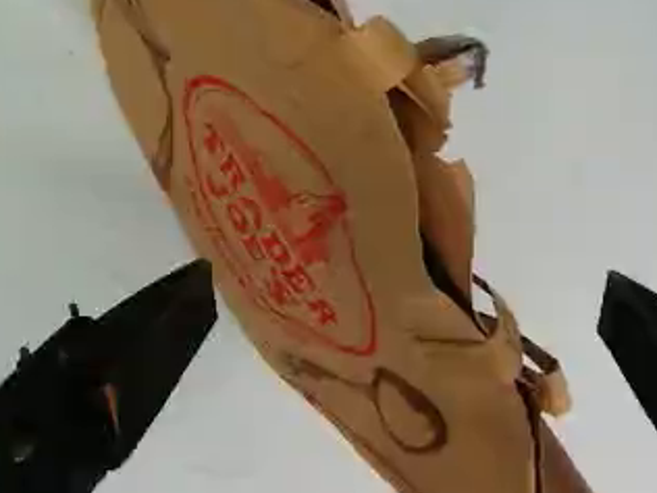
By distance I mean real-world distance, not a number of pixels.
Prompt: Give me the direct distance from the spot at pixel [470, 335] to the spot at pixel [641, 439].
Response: 62.6 cm.

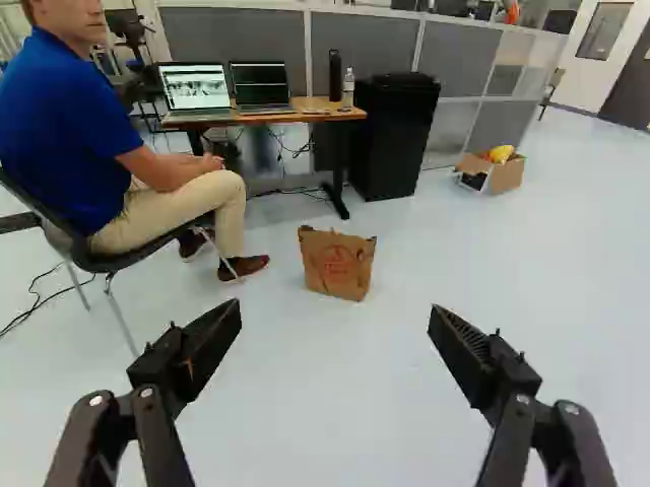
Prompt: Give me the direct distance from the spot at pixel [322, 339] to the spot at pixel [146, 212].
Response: 83.4 cm.

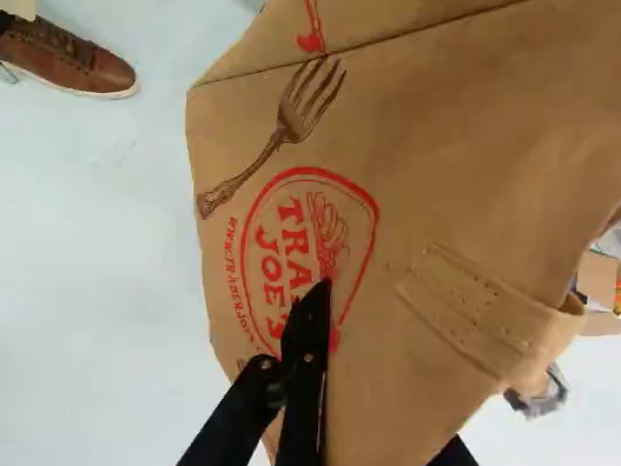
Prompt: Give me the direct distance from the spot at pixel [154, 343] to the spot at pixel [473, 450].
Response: 126.9 cm.

